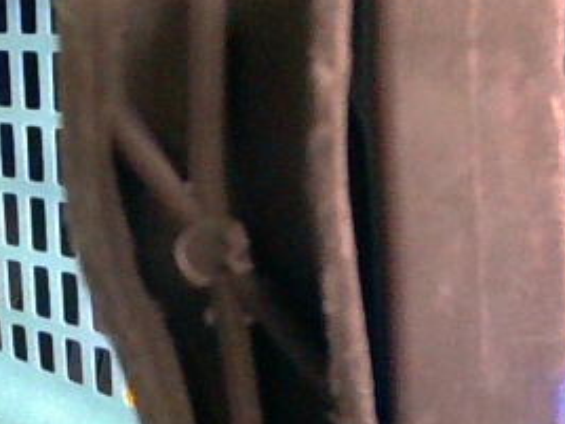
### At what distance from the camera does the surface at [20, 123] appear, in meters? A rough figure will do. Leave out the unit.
0.30

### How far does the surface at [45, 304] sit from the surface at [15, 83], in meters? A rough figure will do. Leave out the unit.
0.08

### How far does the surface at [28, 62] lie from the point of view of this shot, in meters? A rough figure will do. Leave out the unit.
0.29

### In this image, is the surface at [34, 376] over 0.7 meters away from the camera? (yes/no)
No.

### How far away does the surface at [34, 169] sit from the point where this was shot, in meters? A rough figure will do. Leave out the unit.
0.30

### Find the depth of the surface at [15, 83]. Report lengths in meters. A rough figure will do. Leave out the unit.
0.29

